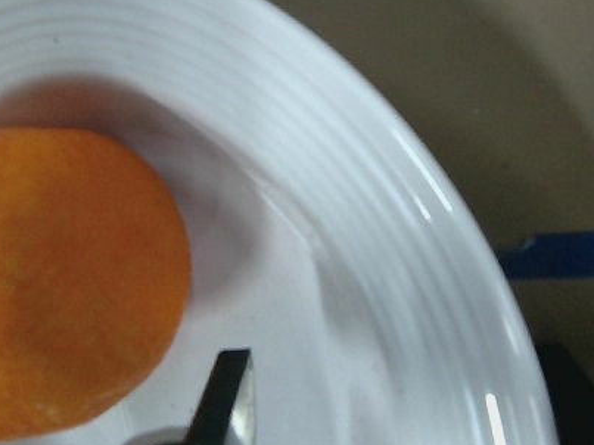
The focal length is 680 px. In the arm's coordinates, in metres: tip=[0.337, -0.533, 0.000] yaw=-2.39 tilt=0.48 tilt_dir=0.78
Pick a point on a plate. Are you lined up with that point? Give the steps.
Plate: pixel (344, 261)
Where the gripper would land: (391, 383)
Offset right in the image ≈ 0.000 m
Offset up in the image ≈ 0.035 m
Image right, in the arm's axes = (cos(yaw), sin(yaw)) = (cos(-2.39), sin(-2.39)) = (-0.731, -0.683)
Image up, in the arm's axes = (-sin(yaw), cos(yaw)) = (0.683, -0.731)
Move = offset right × image right + offset up × image up = 0.000 × (-0.731, -0.683) + 0.035 × (0.683, -0.731) = (0.024, -0.026) m
Goal = tip + move = (0.337, -0.533) + (0.024, -0.026) = (0.361, -0.559) m
Distance to move = √(0.024² + (-0.026)²) = 0.035 m
Lined up (within 0.02 m)? 0.035 ≥ 0.02, so no
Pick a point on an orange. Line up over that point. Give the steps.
Orange: pixel (30, 268)
Where the gripper would land: (391, 383)
Offset right in the image ≈ -0.055 m
Offset up in the image ≈ 0.035 m
Image right, in the arm's axes = (cos(yaw), sin(yaw)) = (cos(-2.39), sin(-2.39)) = (-0.731, -0.683)
Image up, in the arm's axes = (-sin(yaw), cos(yaw)) = (0.683, -0.731)
Move = offset right × image right + offset up × image up = -0.055 × (-0.731, -0.683) + 0.035 × (0.683, -0.731) = (0.064, 0.012) m
Goal = tip + move = (0.337, -0.533) + (0.064, 0.012) = (0.401, -0.521) m
Distance to move = √(0.064² + 0.012²) = 0.065 m
Lined up to begin with (within 0.02 m)? 0.065 ≥ 0.02, so no
